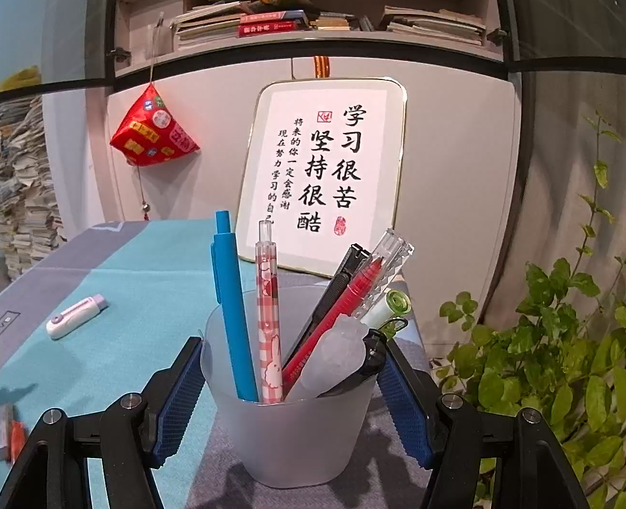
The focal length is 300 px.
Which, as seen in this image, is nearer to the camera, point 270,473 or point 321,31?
point 270,473

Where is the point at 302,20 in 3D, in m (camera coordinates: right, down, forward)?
(-0.011, -0.526, 0.516)

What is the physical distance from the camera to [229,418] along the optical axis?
101 mm

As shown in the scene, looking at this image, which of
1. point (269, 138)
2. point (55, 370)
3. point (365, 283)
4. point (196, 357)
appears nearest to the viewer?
point (196, 357)

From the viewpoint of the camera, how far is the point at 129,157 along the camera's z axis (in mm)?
541

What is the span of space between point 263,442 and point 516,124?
0.769m

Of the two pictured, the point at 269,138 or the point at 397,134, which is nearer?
the point at 397,134

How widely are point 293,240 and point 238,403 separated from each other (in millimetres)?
258

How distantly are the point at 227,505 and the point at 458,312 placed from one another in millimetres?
515

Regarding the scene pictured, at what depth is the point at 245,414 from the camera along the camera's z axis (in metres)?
0.092

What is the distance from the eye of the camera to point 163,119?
0.541m

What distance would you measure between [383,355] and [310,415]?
1.32 inches

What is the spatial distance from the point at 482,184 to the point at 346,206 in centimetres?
48.8

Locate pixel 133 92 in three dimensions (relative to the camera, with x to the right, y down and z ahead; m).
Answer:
(-0.451, -0.425, 0.576)

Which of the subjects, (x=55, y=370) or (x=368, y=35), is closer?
(x=55, y=370)

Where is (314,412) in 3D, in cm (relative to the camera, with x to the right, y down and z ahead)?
(0.1, 5.4, 9.2)

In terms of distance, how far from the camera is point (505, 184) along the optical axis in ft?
1.986

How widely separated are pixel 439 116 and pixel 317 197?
0.430 m

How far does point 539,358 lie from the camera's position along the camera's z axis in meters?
0.312

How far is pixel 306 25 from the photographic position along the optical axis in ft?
1.747

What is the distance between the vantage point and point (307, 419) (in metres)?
0.092

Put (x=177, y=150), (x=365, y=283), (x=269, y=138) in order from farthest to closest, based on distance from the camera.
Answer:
(x=177, y=150), (x=269, y=138), (x=365, y=283)

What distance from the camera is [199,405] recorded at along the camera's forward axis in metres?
0.177
